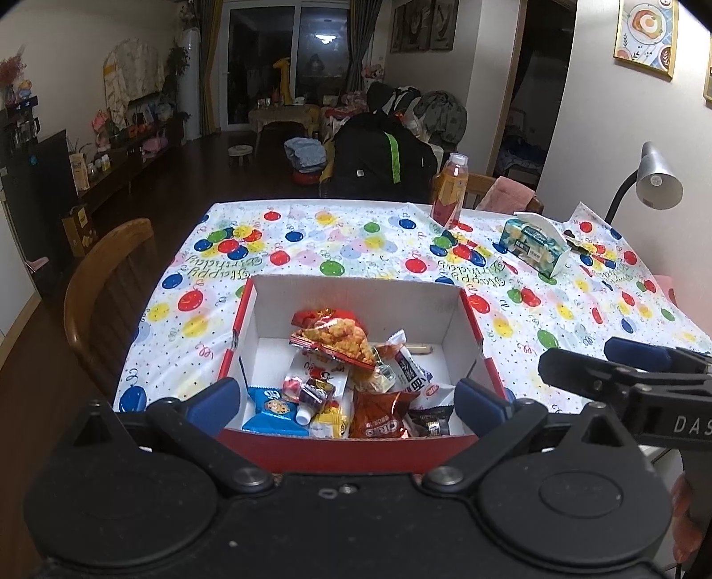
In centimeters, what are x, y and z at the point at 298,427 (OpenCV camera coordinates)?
(-5.3, 13.0, 32.8)

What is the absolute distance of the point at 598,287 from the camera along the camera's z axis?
64.7 centimetres

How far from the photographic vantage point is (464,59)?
184.2 cm

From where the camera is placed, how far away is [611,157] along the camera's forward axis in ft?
2.803

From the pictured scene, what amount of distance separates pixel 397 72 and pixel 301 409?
4.323m

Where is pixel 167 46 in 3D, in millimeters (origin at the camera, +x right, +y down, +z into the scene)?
(-2420, -3401, 2888)

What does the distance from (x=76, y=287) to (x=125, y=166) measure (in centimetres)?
284.2

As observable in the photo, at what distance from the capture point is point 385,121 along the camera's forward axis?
2.076m

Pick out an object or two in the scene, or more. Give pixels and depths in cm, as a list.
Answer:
- orange puff bag [334,338]: 37.8 cm
- table [276,249]: 64.7 cm
- red box [356,450]: 25.7 cm

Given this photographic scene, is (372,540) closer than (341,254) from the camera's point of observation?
Yes

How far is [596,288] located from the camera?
2.120 feet

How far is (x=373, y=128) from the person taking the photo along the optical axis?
2.066 metres

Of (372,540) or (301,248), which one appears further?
(301,248)

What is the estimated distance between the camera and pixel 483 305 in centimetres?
56.8

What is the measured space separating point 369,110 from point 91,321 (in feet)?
13.647

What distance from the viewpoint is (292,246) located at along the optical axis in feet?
2.152

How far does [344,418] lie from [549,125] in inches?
180.89

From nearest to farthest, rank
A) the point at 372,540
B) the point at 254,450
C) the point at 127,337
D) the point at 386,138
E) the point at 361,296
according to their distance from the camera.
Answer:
the point at 372,540 → the point at 254,450 → the point at 361,296 → the point at 127,337 → the point at 386,138
